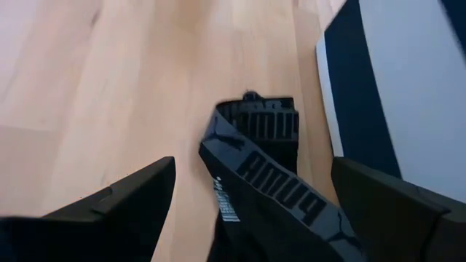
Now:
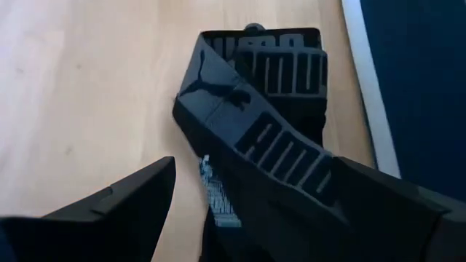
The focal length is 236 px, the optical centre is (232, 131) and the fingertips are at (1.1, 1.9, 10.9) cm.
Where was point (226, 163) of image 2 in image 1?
[230, 182]
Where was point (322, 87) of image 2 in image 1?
[294, 134]
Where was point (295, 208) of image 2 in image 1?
[271, 212]
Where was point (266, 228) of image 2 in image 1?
[254, 224]
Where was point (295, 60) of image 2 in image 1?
[275, 117]
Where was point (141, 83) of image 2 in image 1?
[178, 128]
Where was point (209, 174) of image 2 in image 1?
[220, 188]
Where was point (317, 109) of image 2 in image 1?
[291, 148]
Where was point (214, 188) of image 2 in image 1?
[222, 197]
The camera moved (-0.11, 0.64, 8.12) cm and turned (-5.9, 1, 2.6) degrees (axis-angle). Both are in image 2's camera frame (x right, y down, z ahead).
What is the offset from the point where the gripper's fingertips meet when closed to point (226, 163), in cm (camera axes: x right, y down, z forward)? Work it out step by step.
Same point in image 1: (230, 182)
Lens distortion: small
With the camera's turn undone = (230, 182) rotated by (5.9, -1, -2.6) degrees = (228, 157)
Disparity in y = 157 - 163 = -6 px, too small to triangulate
Estimated depth ≈ 12.2 cm
Right of the camera = (x - centre x) × depth / focal length = (226 - 232) × 12.2 / 236 = -0.3 cm
Down from the camera = (y - centre y) × depth / focal length = (163 - 131) × 12.2 / 236 = 1.7 cm
From the fingertips = (right, down, depth) - fingertips = (-0.3, 1.7, 12.2) - (1.1, 1.9, 10.9) = (-1.4, -0.2, 1.3) cm
Between the fingers? maybe
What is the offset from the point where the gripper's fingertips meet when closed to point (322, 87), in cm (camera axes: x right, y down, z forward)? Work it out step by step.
Same point in image 1: (294, 134)
Lens distortion: small
With the camera's turn undone = (294, 134) rotated by (5.9, -1, -2.6) degrees = (289, 107)
Disparity in x = 289 - 322 = -33 px
Pixels from centre = 289 - 232 = 57 px
Depth = (focal length × move right - pixels from centre × move ahead) / disparity = (236 × (-0.11) - 57 × 8.12) / (-33) = (-25.96 - 462.84) / (-33) = -488.8 / (-33) = 14.8 cm
Right of the camera = (x - centre x) × depth / focal length = (322 - 232) × 14.8 / 236 = 5.6 cm
Down from the camera = (y - centre y) × depth / focal length = (87 - 131) × 14.8 / 236 = -2.8 cm
From the fingertips = (right, down, depth) - fingertips = (5.6, -2.8, 14.8) - (1.1, 1.9, 10.9) = (4.5, -4.7, 3.9) cm
Between the fingers? no
